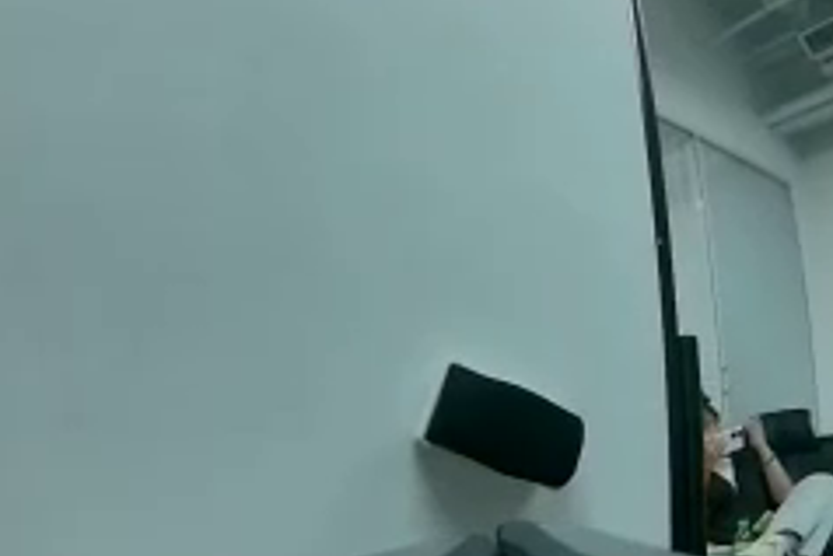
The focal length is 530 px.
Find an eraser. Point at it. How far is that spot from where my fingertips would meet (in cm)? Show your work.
Where the fingertips would meet: pixel (532, 512), depth ≈ 11.0 cm
Eraser: pixel (502, 424), depth ≈ 31.6 cm
Ahead = object depth - fingertip depth = 31.6 - 11.0 = 20.6 cm
Right of the fingertips ≈ -0.4 cm
Down from the fingertips ≈ 4.2 cm
Distance = √(ahead² + right² + down²) = √(20.6² + (-0.4)² + 4.2²) = 21.0 cm
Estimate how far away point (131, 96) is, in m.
0.26
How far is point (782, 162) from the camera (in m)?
3.37
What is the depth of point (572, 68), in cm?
47.2
